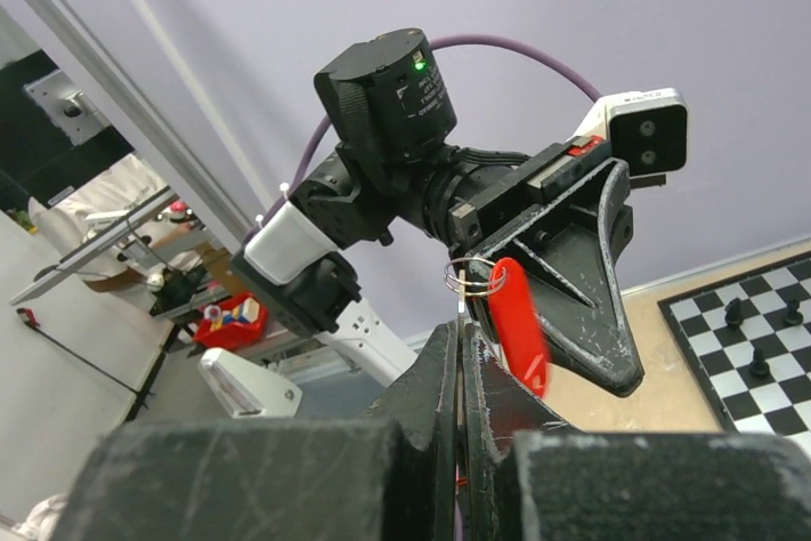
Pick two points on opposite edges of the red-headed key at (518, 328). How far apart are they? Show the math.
True size ≈ 1.7 cm
Opposite edges: (497, 335), (538, 322)
Size in pixels = √((538 − 497)² + (335 − 322)²) = 43 px
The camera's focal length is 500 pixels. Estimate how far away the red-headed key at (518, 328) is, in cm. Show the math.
Depth = focal length × true size ÷ size in pixels = 500 × 1.7 ÷ 43 = 19.8 cm
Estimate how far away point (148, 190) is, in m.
1.55
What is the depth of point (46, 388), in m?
2.27
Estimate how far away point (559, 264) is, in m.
0.23
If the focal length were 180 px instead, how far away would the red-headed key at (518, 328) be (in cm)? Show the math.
Depth = focal length × true size ÷ size in pixels = 180 × 1.7 ÷ 43 = 7.1 cm
